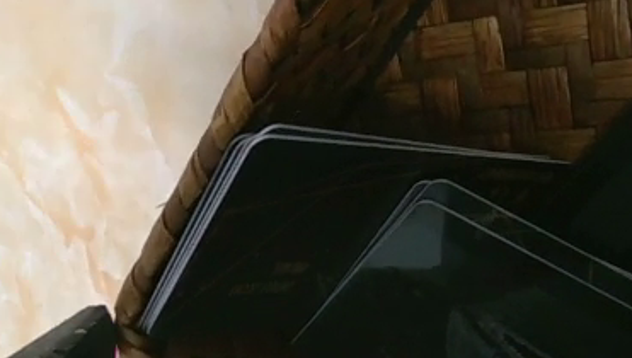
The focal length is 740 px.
Checking point (508,357) against point (506,38), the one with less depth is point (508,357).
In terms of distance to the camera, between point (22,17) and point (310,11) the larger belongs to point (22,17).
From where the picture was taken, point (316,253) is about 6 in away.
Point (310,11) and point (506,38) are 3 in apart.
Point (469,171) sits 6 in from the camera.
